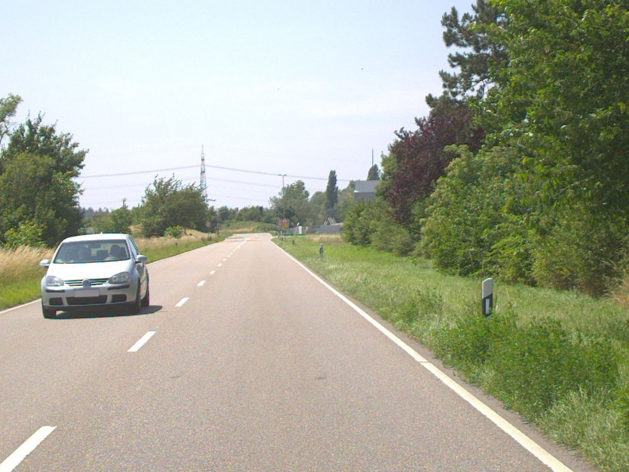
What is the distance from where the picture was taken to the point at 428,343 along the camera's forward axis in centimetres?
2191

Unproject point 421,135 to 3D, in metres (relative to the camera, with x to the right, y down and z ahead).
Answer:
(4.46, -4.13, 68.65)

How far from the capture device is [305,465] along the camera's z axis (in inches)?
421

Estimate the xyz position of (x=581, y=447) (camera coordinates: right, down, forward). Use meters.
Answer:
(1.84, 1.45, 11.40)

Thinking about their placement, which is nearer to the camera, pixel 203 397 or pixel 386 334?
pixel 203 397

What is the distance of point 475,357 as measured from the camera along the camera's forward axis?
17.5m

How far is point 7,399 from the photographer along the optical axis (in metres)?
15.0

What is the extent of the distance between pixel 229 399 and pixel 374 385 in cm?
194

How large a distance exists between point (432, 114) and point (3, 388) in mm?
54130

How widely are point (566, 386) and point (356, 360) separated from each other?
655 cm

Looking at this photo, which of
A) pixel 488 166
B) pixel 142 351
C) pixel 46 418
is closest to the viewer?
pixel 46 418

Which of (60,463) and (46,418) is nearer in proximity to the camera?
(60,463)

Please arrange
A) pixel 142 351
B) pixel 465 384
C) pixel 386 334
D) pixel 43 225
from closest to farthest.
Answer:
pixel 465 384
pixel 142 351
pixel 386 334
pixel 43 225

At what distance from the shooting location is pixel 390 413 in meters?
13.8

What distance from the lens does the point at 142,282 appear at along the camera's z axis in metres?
30.1

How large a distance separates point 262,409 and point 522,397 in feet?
7.22

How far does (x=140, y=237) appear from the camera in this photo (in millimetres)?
31598

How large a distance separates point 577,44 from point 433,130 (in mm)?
44576

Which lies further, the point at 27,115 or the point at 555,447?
the point at 27,115

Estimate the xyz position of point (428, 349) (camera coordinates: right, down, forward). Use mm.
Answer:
(1437, 1422, 20835)

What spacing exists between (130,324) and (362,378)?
10.0 m

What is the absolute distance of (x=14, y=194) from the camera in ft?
212

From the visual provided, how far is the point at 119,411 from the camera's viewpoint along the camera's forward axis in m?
13.7
